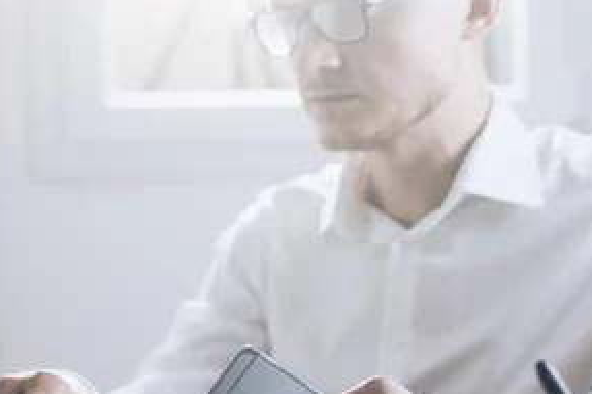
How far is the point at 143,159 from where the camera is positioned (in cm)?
239

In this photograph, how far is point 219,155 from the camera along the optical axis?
7.81 ft

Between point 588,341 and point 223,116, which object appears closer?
point 588,341

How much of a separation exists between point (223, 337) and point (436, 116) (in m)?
0.38

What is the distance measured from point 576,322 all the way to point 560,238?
100mm

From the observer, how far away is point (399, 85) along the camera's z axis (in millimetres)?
1644

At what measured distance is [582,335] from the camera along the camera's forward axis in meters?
1.60

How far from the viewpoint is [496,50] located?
2.52 meters

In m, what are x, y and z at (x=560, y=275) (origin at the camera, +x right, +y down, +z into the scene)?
(0.30, 0.09, 1.62)

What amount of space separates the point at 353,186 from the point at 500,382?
31 centimetres

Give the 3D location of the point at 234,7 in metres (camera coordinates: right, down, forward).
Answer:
(-0.11, -0.34, 2.61)

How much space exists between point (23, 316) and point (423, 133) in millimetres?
978

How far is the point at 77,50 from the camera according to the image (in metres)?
2.42

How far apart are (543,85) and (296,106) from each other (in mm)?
412

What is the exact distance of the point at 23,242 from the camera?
2417 millimetres

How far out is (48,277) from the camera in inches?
95.0

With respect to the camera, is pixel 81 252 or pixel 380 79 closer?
pixel 380 79

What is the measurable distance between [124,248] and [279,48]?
817 mm

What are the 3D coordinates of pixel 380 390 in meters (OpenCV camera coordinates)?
(0.06, 0.14, 1.04)

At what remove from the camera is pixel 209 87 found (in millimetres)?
2608

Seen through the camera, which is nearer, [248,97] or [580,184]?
[580,184]
